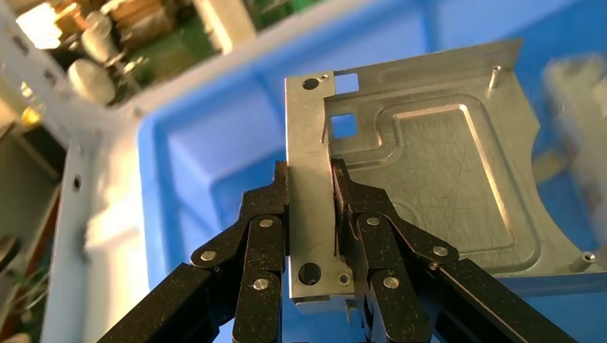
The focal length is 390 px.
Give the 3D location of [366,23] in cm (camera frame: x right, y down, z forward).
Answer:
(4.1, -9.6, 25.0)

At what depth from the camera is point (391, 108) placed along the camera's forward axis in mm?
200

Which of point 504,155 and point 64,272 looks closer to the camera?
point 504,155

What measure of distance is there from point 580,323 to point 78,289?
304 millimetres

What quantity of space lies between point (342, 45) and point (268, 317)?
207 millimetres

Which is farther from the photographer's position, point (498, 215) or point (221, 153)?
point (221, 153)

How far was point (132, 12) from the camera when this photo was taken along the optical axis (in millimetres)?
3067

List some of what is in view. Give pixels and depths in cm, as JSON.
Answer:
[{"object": "blue bin", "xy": [191, 152], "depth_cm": 26.6}]

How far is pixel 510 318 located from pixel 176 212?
6.53 inches

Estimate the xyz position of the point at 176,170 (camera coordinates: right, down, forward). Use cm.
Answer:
(-8.1, -0.1, 23.9)

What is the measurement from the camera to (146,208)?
193 millimetres

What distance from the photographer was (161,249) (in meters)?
0.174

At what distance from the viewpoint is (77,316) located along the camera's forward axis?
0.261 meters

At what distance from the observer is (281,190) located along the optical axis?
0.142m

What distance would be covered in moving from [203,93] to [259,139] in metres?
0.056

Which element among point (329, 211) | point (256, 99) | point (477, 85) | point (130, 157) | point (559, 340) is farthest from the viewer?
point (130, 157)

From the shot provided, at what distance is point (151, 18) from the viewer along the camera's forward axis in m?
3.115

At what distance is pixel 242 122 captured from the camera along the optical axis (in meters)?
0.267
